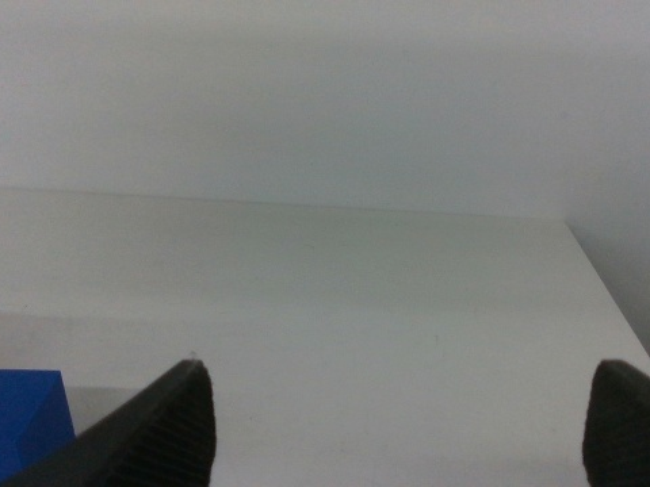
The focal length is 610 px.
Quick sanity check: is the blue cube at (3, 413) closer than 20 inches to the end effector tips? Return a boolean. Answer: True
